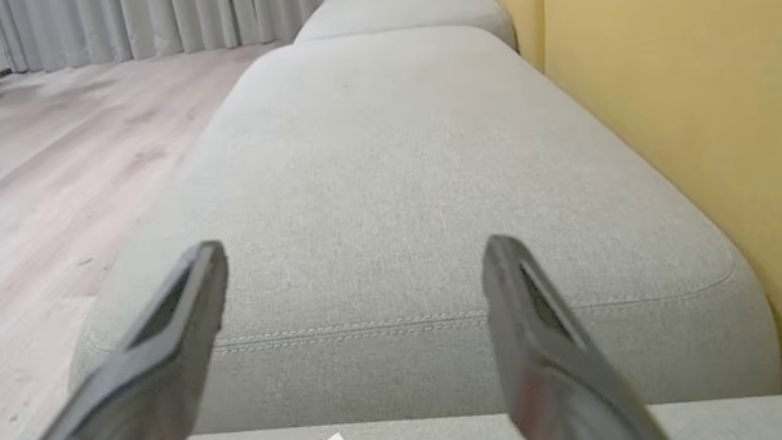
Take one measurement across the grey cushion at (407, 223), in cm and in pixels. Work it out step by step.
Physical span ~ 51.5 cm
Edges: (127, 242), (692, 205)
Span in the image = sqrt((692 - 127)**2 + (242 - 205)**2) = 566 px
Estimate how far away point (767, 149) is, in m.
0.503
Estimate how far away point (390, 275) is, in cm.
49.0
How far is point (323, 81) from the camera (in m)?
0.987
